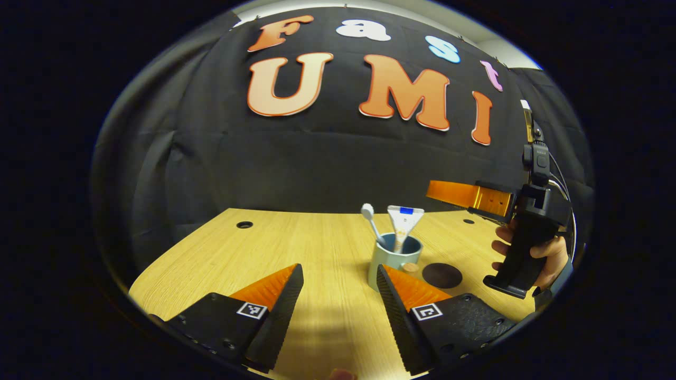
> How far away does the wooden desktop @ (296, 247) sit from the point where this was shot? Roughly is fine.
Looks like 43 centimetres.
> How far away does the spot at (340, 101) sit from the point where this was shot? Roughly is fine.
Looks like 52 centimetres.
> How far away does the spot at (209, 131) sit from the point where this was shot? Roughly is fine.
Looks like 50 centimetres.
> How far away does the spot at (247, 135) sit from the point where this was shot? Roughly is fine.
Looks like 56 centimetres.
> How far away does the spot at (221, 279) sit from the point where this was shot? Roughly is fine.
Looks like 25 centimetres.
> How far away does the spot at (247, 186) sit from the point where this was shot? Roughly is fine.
Looks like 63 centimetres.
